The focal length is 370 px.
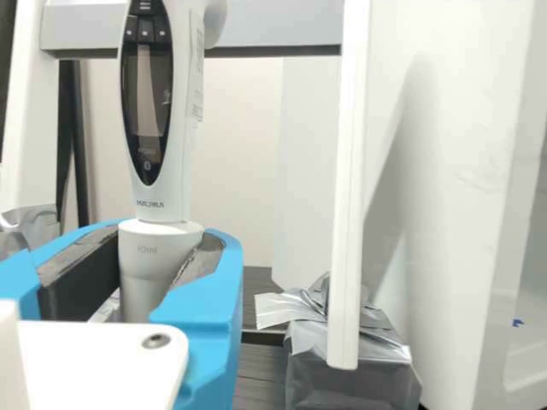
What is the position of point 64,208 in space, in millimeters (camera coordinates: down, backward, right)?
(12, -1147, -647)

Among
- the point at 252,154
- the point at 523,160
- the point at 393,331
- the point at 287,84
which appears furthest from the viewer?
the point at 252,154

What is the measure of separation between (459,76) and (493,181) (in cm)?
8.3

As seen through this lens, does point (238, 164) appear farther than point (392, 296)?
Yes

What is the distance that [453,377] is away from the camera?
298mm

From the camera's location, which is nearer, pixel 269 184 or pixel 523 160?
pixel 523 160

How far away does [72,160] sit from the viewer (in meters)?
1.119

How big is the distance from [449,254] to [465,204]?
4.2cm

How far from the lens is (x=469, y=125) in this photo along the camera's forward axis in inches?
10.79

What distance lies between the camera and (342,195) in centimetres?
26.8

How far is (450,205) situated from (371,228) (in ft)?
0.321

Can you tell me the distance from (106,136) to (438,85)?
1.061 m

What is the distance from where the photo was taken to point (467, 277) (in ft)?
0.926

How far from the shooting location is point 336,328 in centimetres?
25.8

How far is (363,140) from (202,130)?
879 mm

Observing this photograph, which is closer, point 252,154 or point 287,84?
point 287,84

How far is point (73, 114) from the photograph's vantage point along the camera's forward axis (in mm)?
1079

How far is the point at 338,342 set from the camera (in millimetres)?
256

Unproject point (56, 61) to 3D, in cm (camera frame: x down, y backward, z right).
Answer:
(-13.0, -33.9, -19.8)

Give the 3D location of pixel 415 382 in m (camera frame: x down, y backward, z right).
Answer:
(0.128, -0.271, 0.100)

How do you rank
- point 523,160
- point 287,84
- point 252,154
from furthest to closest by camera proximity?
1. point 252,154
2. point 287,84
3. point 523,160

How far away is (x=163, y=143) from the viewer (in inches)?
4.42
